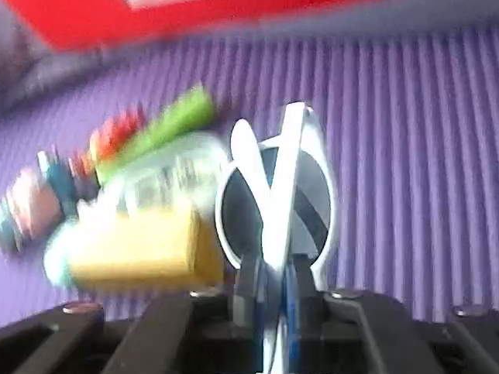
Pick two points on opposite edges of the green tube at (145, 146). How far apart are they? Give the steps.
Actual size ≈ 8.0 cm
Endpoints: (99, 180), (211, 98)
Apparent size = √((211 - 99)² + (180 - 98)²) = 139 px
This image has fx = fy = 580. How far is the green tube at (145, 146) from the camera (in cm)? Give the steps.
Depth = focal length × actual size / apparent size = 580 × 8.0 / 139 = 33.4 cm
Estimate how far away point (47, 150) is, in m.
0.38
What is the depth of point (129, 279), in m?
0.27
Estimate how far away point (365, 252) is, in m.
0.26
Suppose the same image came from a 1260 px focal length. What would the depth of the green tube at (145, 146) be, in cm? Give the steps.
Depth = focal length × actual size / apparent size = 1260 × 8.0 / 139 = 72.5 cm
